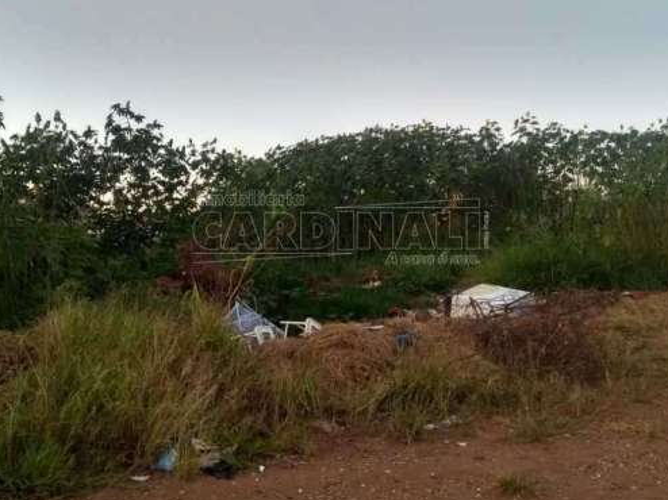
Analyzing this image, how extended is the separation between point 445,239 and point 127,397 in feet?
22.7

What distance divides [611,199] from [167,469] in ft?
23.0

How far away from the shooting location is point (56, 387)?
3.36m

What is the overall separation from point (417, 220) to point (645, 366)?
17.2ft

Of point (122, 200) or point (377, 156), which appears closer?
point (122, 200)

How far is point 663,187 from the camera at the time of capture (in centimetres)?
848

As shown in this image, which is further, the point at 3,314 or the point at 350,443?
the point at 3,314

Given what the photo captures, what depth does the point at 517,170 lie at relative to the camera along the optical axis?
9.79 meters

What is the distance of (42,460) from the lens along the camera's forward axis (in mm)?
2949

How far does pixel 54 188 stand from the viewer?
6.81 m

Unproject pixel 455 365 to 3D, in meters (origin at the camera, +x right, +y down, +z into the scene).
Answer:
(0.72, 0.69, 4.26)

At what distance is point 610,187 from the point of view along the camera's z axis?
8884mm

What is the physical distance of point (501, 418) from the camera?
3885mm

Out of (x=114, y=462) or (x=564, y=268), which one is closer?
(x=114, y=462)

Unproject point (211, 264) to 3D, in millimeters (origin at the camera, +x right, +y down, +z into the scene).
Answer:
(-1178, 135, 6883)

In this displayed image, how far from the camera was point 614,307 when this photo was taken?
19.9ft

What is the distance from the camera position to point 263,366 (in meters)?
4.03

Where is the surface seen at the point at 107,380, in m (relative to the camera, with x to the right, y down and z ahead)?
(-1.09, 0.63, 3.47)

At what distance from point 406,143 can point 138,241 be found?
434 centimetres

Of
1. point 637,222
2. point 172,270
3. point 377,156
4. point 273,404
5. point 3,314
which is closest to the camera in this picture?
point 273,404

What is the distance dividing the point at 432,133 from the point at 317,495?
785 cm

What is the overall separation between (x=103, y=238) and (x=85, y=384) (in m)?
4.01

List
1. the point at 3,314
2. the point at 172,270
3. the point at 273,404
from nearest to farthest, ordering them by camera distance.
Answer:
the point at 273,404, the point at 3,314, the point at 172,270
